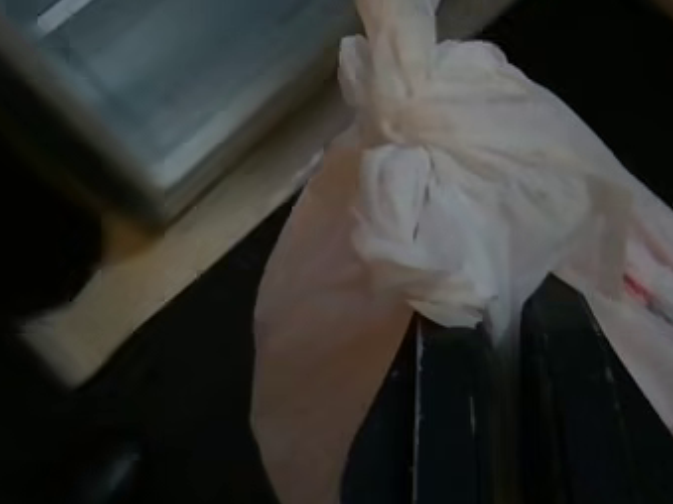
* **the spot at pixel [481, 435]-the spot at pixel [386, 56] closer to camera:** the spot at pixel [481, 435]
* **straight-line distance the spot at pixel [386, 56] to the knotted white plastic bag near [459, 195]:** 0.9 inches
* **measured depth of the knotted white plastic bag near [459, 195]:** 3.9 inches
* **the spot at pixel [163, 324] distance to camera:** 29.8 inches
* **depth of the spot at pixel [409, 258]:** 3.4 inches
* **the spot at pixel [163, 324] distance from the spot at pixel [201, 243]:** 3.2 inches
